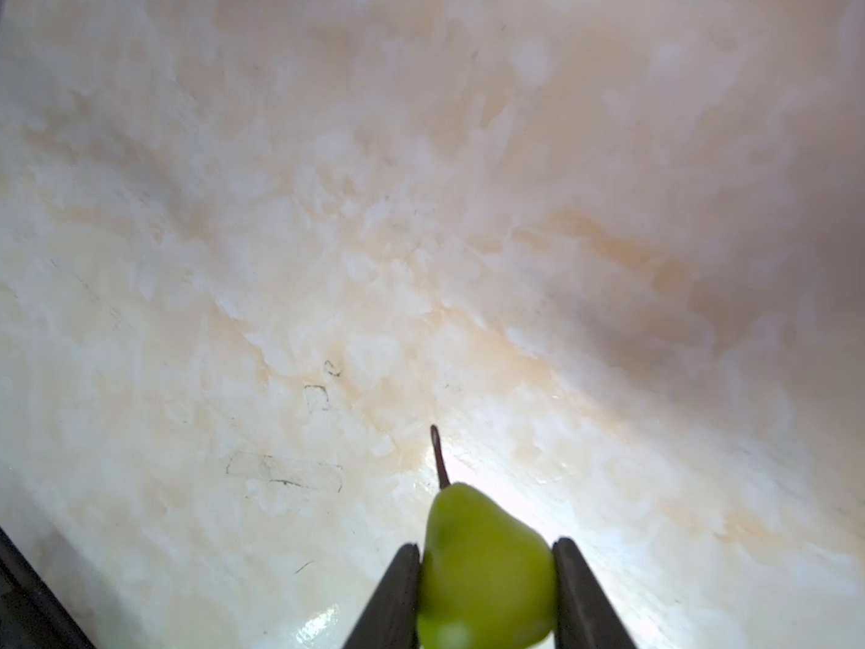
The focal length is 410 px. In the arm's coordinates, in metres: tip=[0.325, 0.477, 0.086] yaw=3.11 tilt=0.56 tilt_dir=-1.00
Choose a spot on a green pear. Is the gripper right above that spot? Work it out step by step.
Green pear: pixel (485, 589)
Spot straight below the gripper: (485, 564)
Offset right in the image ≈ 0.005 m
Offset up in the image ≈ 0.004 m
Image right, in the arm's axes = (cos(yaw), sin(yaw)) = (cos(3.11), sin(3.11)) = (-1.000, 0.032)
Image up, in the arm's axes = (-sin(yaw), cos(yaw)) = (-0.032, -1.000)
Move = offset right × image right + offset up × image up = 0.005 × (-1.000, 0.032) + 0.004 × (-0.032, -1.000) = (-0.005, -0.004) m
Goal = tip + move = (0.325, 0.477) + (-0.005, -0.004) = (0.320, 0.473) m
Distance to move = √((-0.005)² + (-0.004)²) = 0.006 m
Lined up (within 0.02 m)? 0.006 < 0.02, so yes
